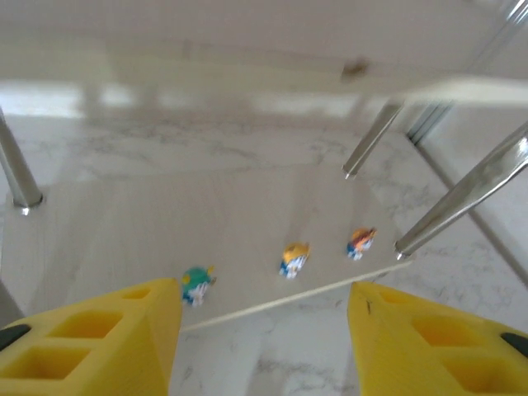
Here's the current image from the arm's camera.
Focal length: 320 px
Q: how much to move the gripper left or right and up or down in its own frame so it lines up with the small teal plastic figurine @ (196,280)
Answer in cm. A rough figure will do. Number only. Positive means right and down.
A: (-7, 15)
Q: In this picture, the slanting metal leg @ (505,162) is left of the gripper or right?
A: right
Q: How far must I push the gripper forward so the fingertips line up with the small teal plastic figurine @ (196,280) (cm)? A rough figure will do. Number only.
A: 16
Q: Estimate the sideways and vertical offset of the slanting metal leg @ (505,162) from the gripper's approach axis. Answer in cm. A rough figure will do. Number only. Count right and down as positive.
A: (25, 6)
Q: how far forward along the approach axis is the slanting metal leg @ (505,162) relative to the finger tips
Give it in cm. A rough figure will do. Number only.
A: 25
